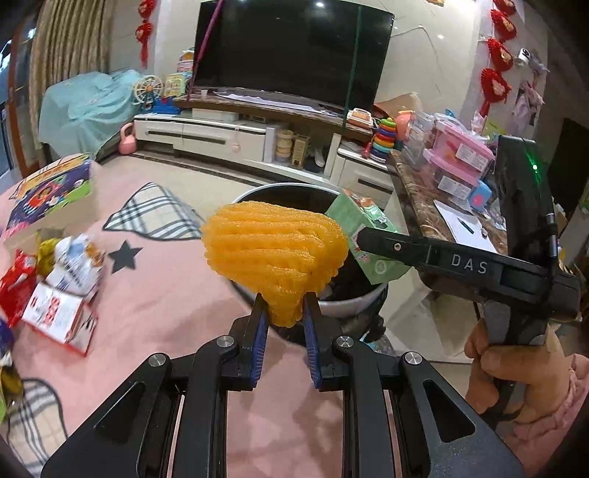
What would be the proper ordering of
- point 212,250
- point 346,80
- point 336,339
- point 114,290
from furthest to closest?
point 346,80 → point 114,290 → point 212,250 → point 336,339

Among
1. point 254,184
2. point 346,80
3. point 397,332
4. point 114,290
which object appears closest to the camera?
point 114,290

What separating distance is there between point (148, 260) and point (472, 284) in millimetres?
268

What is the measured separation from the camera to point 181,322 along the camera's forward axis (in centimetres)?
17.0

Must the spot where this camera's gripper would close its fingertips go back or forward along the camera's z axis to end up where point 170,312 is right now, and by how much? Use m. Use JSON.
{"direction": "forward", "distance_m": 0.044}

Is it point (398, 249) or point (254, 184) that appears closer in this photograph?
point (398, 249)

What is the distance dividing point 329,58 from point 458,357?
143.2cm

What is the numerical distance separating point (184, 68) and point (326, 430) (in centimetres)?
197.8

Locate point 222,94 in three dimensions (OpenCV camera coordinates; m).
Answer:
(-0.400, -0.955, 1.199)

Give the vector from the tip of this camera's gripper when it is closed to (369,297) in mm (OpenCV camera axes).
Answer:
(75, 14, 54)

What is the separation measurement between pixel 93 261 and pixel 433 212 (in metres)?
0.612

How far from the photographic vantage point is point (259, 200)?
11.48 inches

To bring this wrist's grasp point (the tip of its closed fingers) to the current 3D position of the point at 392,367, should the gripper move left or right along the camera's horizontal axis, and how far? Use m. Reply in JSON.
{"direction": "right", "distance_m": 0.040}

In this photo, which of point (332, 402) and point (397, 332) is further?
point (397, 332)

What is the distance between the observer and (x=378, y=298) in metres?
0.209

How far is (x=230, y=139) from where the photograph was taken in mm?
1186

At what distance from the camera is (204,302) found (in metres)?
0.187

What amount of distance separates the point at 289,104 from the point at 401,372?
1.313 m

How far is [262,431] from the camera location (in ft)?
0.388

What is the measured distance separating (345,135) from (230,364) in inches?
45.98

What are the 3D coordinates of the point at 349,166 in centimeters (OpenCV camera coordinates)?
(32.9, -38.2, 107.2)

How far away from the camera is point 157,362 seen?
63mm

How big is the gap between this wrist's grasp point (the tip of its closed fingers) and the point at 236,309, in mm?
72

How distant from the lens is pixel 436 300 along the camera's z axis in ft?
2.230

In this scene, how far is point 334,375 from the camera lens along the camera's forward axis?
65 mm

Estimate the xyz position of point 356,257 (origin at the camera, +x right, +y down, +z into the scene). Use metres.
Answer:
(0.058, 0.012, 0.173)

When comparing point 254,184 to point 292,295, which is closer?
point 292,295
